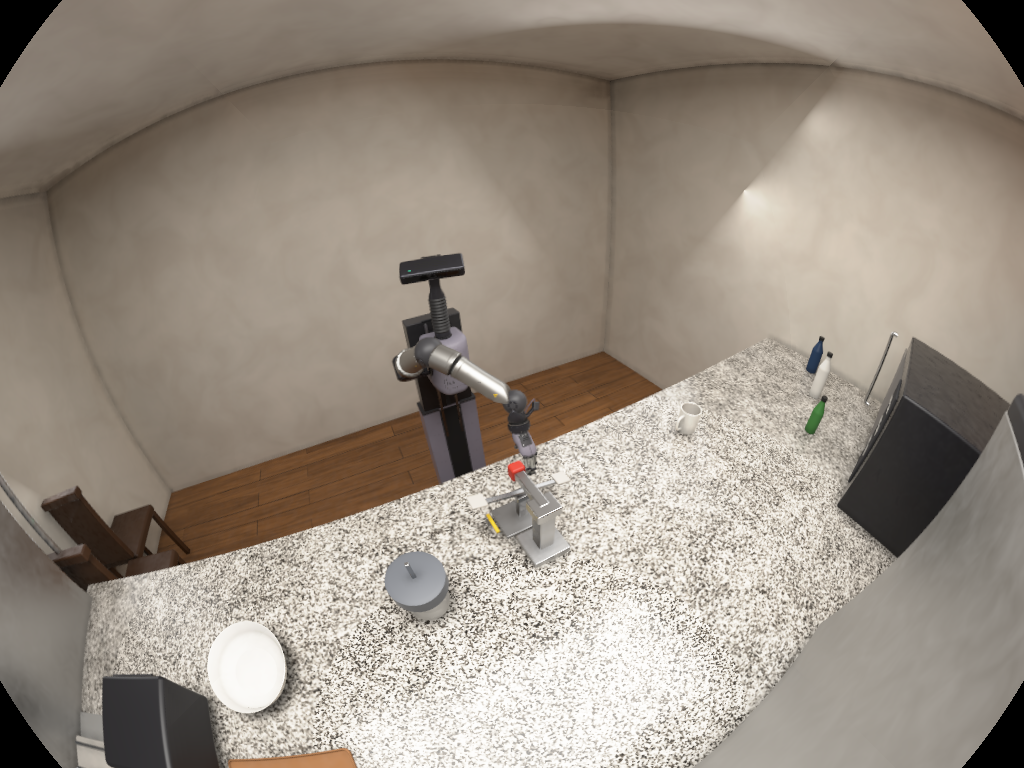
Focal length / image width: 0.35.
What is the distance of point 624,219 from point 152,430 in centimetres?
433.0

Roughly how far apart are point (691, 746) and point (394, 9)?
263.7 centimetres

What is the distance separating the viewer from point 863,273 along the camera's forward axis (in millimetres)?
1199

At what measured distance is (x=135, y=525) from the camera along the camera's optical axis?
1.178 meters

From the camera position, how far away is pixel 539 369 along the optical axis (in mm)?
3371

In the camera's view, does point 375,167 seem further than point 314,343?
No

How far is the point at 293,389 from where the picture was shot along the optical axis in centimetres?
230.9

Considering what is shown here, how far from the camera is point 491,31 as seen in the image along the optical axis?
128.3cm

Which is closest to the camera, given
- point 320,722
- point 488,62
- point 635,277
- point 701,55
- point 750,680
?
point 320,722

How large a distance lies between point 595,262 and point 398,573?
9.907 ft

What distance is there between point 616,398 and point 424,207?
2144 mm

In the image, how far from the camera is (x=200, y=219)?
57.05 inches

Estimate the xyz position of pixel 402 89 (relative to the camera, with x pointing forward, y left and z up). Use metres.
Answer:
(1.674, 0.707, 1.902)

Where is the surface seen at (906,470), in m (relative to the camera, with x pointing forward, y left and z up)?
(0.569, -1.185, -0.260)

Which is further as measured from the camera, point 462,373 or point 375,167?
point 375,167

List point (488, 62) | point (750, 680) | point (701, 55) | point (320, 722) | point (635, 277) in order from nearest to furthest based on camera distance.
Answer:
point (320, 722), point (750, 680), point (701, 55), point (488, 62), point (635, 277)

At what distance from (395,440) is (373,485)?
468 mm

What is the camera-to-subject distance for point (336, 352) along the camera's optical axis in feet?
7.750

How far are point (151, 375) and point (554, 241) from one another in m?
3.364

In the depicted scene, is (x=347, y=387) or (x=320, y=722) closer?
(x=320, y=722)

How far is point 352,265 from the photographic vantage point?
2.137 metres

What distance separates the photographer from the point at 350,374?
2494 mm

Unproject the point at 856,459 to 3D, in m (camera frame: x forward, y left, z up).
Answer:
(0.976, -1.448, -0.317)
